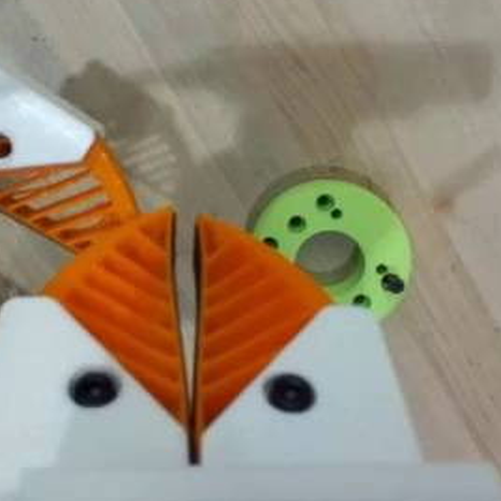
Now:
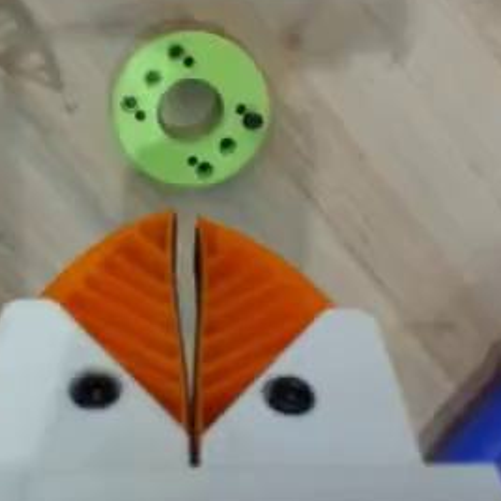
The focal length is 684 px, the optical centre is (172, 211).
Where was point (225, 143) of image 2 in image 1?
[358, 299]
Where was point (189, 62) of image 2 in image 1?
[337, 214]
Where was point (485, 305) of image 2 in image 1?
out of view
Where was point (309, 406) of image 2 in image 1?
on the gripper
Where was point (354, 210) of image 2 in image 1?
[479, 384]
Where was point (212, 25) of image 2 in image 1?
[362, 178]
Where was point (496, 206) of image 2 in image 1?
out of view
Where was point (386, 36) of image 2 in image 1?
out of view
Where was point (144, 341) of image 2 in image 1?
on the gripper
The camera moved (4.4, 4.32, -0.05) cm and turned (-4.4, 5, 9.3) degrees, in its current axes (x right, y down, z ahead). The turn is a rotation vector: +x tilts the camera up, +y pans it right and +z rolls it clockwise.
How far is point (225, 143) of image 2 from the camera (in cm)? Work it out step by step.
In image 1: (358, 299)
Lens distortion: small
Without the rotation = (358, 299) rotated by (4.4, -5, -9.3) degrees = (302, 219)
Shift in x = 302 - 225 = 77 px
Pixels from centre = 302 - 172 = 130 px
Depth = (focal length * move right - pixels from centre * move ahead) / shift = (684 * 4.4 - 130 * (-0.05)) / 77 = (3009.6 - (-6.5)) / 77 = 3016.1 / 77 = 39.2 cm
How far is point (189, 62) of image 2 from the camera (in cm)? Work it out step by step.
In image 1: (337, 214)
Lens distortion: small
Without the rotation = (337, 214) rotated by (4.4, -5, -9.3) degrees = (270, 140)
Shift in x = 270 - 189 = 81 px
Pixels from centre = 270 - 172 = 98 px
Depth = (focal length * move right - pixels from centre * move ahead) / shift = (684 * 4.4 - 98 * (-0.05)) / 81 = (3009.6 - (-4.9)) / 81 = 3014.5 / 81 = 37.2 cm
